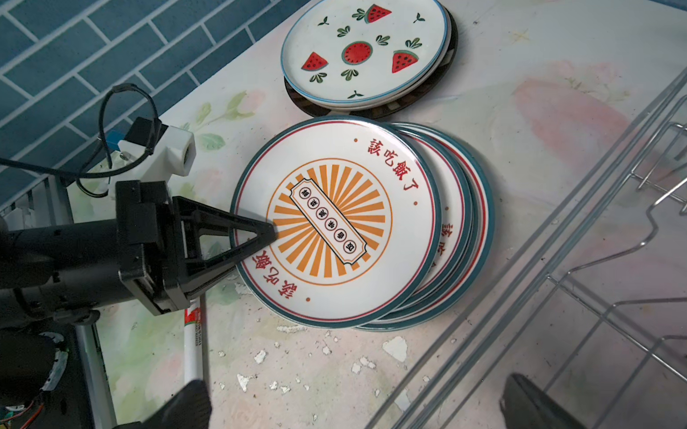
quick check: the point at x=476, y=242 or the point at x=129, y=410 closer to cam?
Answer: The nearer one is the point at x=476, y=242.
If you stretched a string from the point at x=129, y=410 straight to the point at x=101, y=401, how long would it be, in mm? Roughly is fine.
Answer: Close to 34 mm.
Which of the point at x=269, y=418 and the point at x=134, y=365 is at the greater distance from the camera?
Answer: The farther one is the point at x=134, y=365.
Looking at this photo, what's the depth of the point at x=595, y=37, in mm? Roughly is fine.
Answer: It's 339 mm away.
How far from the camera would you say the point at x=495, y=263 is, in mm? Roughly is fine.
Answer: Estimated at 263 mm.
What distance separates the point at x=101, y=401 from the camera, in mm? Roughly is fine.
Answer: Approximately 301 mm.
How far from the point at x=476, y=242 is the point at x=595, y=37, in mm? Roughly is fine.
Answer: Just about 291 mm.
